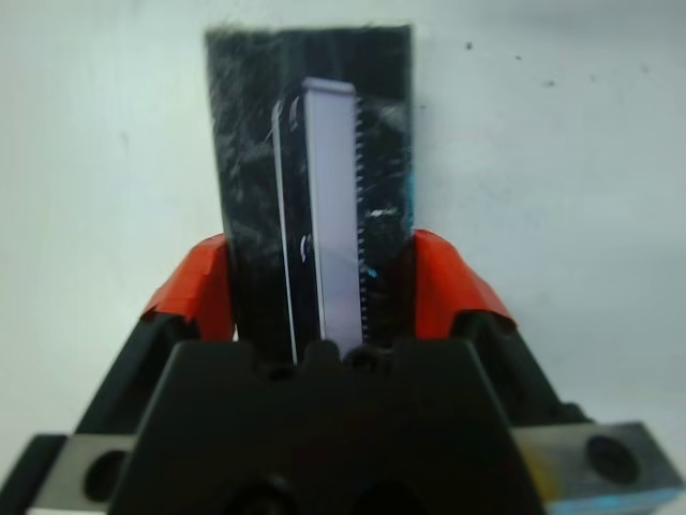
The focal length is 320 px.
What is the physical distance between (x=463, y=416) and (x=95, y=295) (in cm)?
15.2

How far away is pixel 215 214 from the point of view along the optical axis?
0.134 metres

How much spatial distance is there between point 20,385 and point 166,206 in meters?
0.113

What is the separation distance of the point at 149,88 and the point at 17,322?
0.120 meters

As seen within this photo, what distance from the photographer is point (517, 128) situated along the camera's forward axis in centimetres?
12.5

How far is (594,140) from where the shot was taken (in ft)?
0.409

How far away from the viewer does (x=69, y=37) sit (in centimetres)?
12.3

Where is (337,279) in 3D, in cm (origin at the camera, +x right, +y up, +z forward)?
(0.5, -0.3, 10.5)

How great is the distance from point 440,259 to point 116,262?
13.0 centimetres

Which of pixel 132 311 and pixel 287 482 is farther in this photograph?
pixel 132 311

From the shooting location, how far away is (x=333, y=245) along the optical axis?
0.102 m

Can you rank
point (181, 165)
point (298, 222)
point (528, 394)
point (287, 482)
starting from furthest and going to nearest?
point (181, 165), point (298, 222), point (528, 394), point (287, 482)

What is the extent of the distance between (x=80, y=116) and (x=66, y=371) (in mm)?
111

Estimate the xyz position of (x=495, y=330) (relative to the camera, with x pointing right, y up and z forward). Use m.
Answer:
(0.040, -0.014, 0.075)

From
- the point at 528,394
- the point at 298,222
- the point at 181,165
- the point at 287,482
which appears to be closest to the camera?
the point at 287,482

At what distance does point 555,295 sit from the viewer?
5.25 inches

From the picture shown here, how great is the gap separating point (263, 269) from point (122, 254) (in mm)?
73

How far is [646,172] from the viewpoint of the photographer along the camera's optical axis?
125mm

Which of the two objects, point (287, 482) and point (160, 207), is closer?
point (287, 482)

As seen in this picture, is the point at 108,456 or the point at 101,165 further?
the point at 101,165

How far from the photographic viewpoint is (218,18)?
0.400 feet

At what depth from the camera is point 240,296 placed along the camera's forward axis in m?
0.110

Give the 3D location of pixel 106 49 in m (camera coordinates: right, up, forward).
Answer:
(-0.084, 0.085, 0.123)
